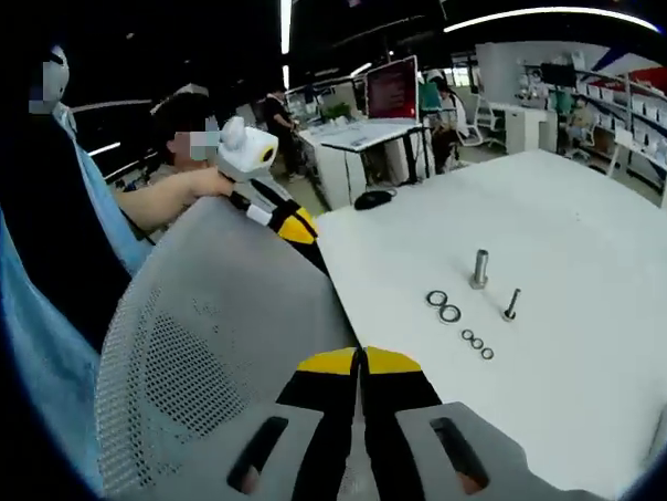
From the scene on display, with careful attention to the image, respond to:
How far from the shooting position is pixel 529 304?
10.27 inches

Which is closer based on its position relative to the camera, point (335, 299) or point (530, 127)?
point (335, 299)

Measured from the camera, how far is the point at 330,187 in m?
2.45

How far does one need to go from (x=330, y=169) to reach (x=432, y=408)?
245.0cm

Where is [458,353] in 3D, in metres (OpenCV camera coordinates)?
(0.164, 0.138, 0.257)

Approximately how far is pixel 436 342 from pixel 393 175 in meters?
2.49

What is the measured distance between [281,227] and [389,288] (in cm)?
21.0

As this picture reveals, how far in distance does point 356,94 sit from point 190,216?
5.51 m

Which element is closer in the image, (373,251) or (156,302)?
(156,302)

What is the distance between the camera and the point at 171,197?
0.973ft

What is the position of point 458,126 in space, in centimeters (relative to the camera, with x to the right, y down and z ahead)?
(135.3, -136.1, 203.4)

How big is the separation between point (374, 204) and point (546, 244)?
464 millimetres

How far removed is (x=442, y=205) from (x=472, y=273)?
0.875 feet

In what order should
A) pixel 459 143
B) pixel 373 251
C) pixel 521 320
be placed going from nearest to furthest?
pixel 521 320 → pixel 373 251 → pixel 459 143

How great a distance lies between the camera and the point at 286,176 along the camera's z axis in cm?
424.0

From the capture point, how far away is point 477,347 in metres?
0.25

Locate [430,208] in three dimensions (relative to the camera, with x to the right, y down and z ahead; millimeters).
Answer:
(251, -109, 567)

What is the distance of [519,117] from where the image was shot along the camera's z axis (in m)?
2.26

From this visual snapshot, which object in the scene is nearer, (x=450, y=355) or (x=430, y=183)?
(x=450, y=355)

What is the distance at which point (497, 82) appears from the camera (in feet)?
11.57

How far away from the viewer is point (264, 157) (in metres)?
0.30

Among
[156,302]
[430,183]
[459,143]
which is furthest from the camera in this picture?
[459,143]

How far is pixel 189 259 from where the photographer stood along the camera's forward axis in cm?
21.6
